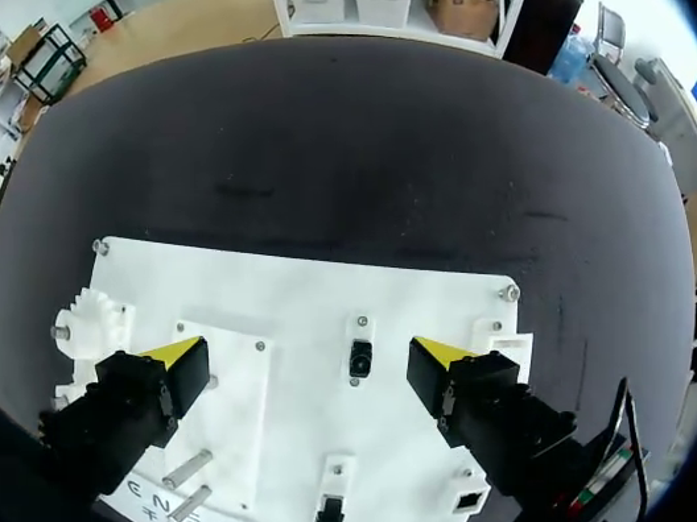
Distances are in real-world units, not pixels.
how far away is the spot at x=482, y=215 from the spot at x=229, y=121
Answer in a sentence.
I get 7.7 inches.
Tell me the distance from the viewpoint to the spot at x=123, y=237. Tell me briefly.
About 6.3 inches from the camera.
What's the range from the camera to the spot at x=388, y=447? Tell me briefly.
Roughly 5.0 inches.
